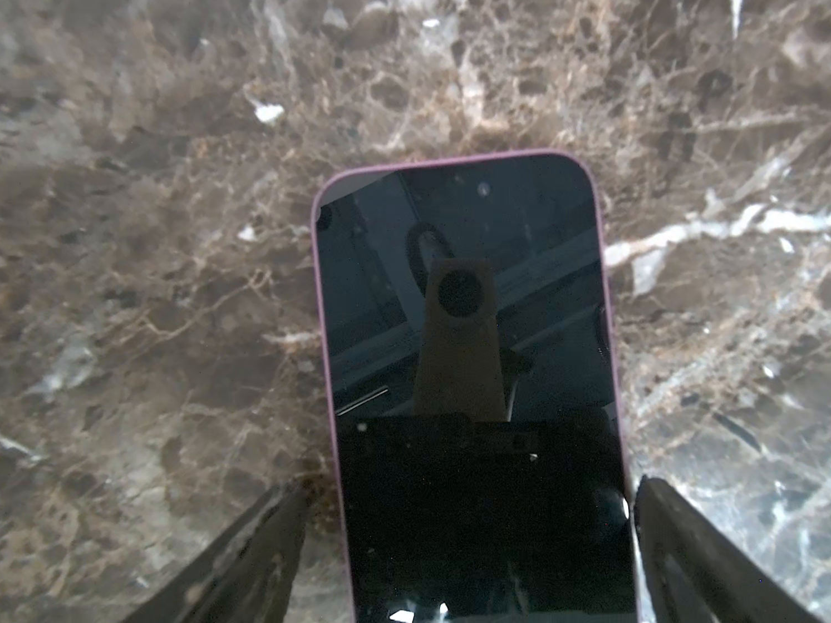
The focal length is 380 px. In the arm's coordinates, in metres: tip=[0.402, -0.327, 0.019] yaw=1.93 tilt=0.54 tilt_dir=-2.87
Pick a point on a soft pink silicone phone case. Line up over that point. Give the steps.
Soft pink silicone phone case: pixel (544, 151)
Where the gripper would land: (466, 496)
Error right in the image ≈ 0.022 m
Error up in the image ≈ 0.087 m
Image right, in the arm's axes = (cos(yaw), sin(yaw)) = (cos(1.93), sin(1.93)) = (-0.352, 0.936)
Image up, in the arm's axes = (-sin(yaw), cos(yaw)) = (-0.936, -0.352)
Move = error right × image right + error up × image up = 0.022 × (-0.352, 0.936) + 0.087 × (-0.936, -0.352) = (-0.089, -0.010) m
Target = tip + move = (0.402, -0.327) + (-0.089, -0.010) = (0.313, -0.337) m
Distance to move = √((-0.089)² + (-0.010)²) = 0.090 m
Lined up to begin with (within 0.02 m)? 0.090 ≥ 0.02, so no
